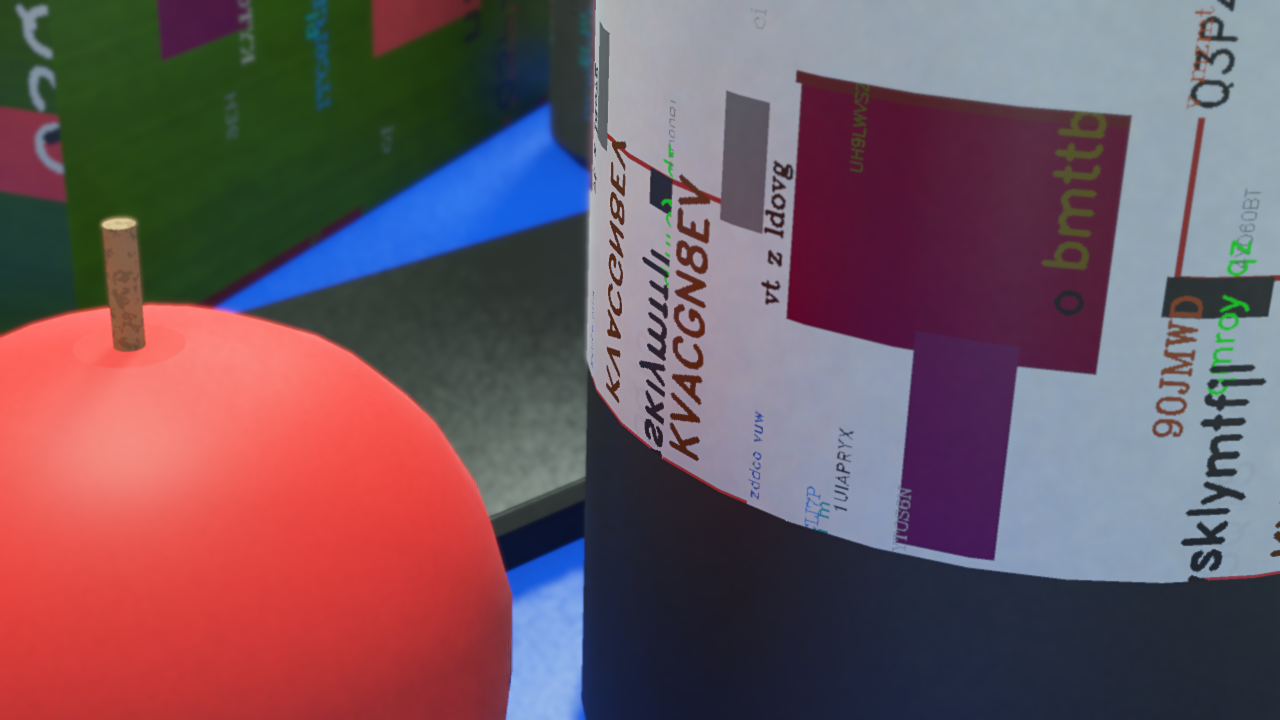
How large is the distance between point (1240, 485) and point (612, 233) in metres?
0.058

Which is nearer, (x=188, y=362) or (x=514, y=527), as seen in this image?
(x=188, y=362)

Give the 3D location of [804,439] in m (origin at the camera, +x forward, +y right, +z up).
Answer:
(0.154, 0.013, -0.006)

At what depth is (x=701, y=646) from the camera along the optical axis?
0.558 feet

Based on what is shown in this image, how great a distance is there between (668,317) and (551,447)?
8.1cm

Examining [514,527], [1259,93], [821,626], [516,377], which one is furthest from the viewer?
[516,377]

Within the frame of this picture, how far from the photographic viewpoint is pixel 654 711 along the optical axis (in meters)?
0.178

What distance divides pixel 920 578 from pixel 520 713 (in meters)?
0.062

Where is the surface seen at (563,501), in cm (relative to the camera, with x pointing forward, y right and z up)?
(23.0, -0.9, -1.7)

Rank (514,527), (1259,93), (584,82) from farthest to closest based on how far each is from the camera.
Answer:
(584,82) > (514,527) > (1259,93)

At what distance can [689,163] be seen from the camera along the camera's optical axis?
0.509 feet

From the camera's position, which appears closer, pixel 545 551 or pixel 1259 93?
pixel 1259 93

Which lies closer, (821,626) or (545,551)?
(821,626)

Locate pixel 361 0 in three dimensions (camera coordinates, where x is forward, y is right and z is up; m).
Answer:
(0.326, -0.048, 0.062)

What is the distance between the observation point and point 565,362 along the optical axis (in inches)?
10.43

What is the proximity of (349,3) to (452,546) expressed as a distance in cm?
19.2

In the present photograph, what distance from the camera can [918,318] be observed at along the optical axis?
0.477 feet

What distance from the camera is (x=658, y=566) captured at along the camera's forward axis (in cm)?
17.2

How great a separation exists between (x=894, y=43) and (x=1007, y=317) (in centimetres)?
2.2

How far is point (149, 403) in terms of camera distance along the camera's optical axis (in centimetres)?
14.1

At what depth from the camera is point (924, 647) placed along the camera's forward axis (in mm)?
156

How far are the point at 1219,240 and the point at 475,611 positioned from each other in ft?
0.208

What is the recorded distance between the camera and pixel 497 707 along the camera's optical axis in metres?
0.155
